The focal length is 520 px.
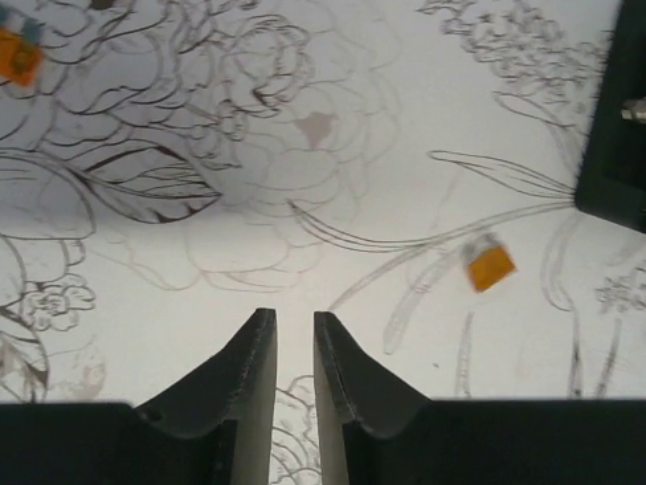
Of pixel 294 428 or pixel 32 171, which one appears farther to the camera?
pixel 294 428

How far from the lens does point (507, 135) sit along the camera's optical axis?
7.99 inches

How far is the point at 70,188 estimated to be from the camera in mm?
166

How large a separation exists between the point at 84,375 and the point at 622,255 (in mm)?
231

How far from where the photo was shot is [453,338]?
0.22 m

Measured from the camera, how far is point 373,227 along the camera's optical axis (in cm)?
19.9

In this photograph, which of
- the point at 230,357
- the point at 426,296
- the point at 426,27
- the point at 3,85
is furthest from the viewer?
the point at 426,296

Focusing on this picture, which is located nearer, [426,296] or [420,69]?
[420,69]

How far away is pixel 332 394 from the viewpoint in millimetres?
84

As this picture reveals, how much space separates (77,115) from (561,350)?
0.736ft

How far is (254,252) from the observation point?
0.19 metres

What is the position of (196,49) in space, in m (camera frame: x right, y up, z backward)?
(-0.040, 0.061, -0.165)

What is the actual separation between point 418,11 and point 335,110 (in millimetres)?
44

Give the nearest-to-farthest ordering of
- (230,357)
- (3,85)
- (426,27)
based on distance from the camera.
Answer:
(230,357)
(3,85)
(426,27)

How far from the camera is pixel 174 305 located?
18.7 centimetres

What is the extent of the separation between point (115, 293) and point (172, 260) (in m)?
0.02

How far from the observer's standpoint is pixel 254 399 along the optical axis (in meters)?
0.09

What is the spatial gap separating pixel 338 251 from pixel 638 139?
0.387 feet

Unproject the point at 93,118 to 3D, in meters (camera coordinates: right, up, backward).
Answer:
(-0.073, 0.039, -0.162)

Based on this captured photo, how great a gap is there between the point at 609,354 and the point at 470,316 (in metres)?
0.08

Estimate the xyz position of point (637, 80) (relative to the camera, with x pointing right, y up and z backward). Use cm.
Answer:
(11.4, 5.9, -19.4)

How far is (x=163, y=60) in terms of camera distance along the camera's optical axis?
163 millimetres

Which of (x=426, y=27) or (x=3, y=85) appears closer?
(x=3, y=85)
